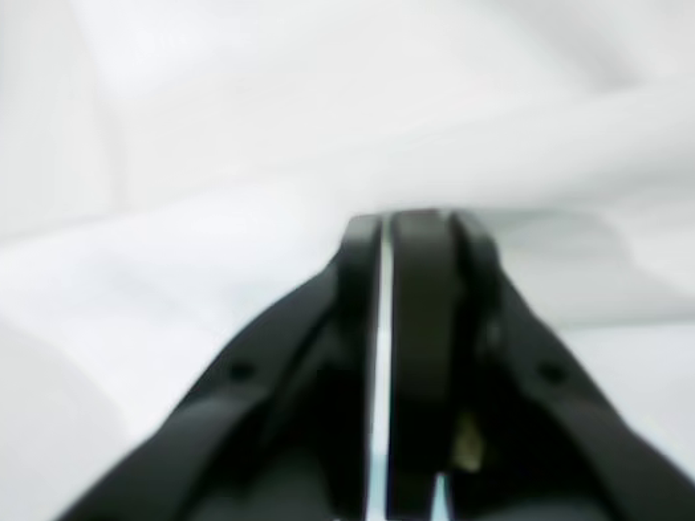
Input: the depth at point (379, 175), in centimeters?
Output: From where the picture was taken, point (379, 175) is about 15.1cm away.
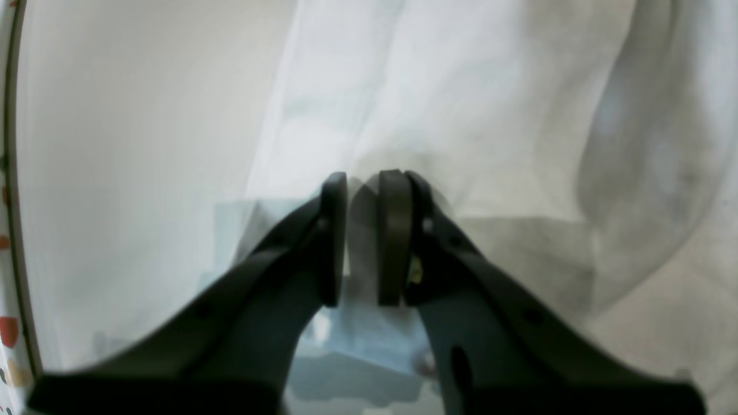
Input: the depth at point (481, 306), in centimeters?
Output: From where the picture was taken, point (481, 306) is about 6.7cm away.
